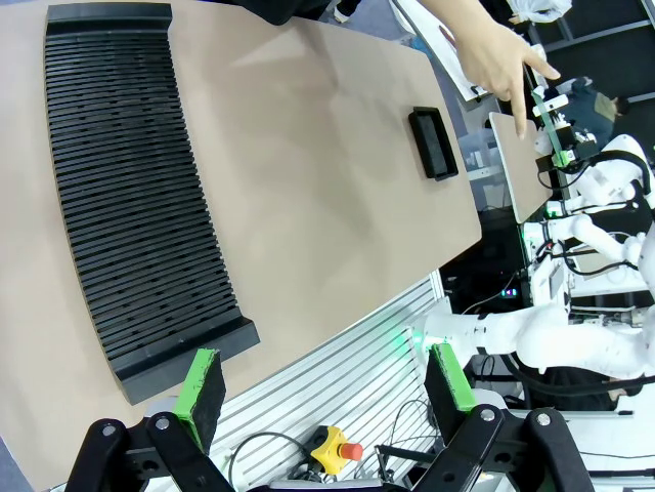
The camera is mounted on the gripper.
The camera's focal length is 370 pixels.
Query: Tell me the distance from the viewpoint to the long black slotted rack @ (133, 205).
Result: 38.2 centimetres
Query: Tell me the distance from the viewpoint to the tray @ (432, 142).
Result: 90.5 centimetres
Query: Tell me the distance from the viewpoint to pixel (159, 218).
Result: 40.2 centimetres
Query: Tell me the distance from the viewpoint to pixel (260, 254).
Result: 52.3 centimetres
